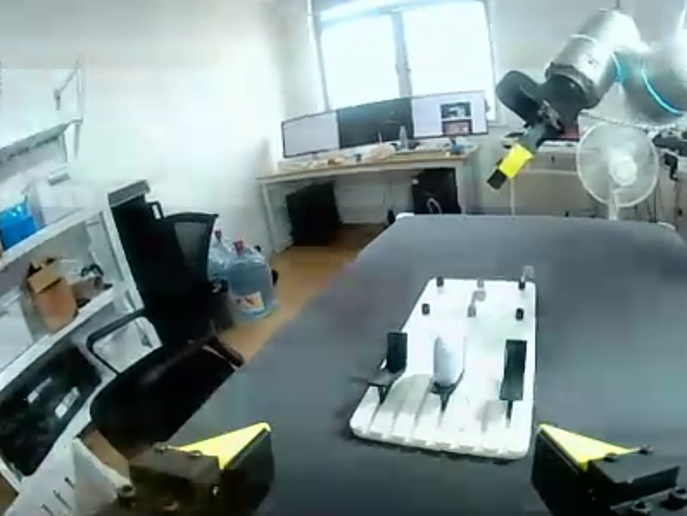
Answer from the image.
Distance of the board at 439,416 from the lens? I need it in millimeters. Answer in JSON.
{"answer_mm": 284}
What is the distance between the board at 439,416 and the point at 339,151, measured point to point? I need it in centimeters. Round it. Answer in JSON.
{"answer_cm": 288}
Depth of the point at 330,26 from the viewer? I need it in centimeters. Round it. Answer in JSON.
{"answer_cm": 305}
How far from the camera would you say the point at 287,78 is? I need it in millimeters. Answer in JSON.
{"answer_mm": 3296}
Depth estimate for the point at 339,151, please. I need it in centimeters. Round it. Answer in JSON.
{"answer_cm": 297}
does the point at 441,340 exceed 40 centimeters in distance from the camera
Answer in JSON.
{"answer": false}
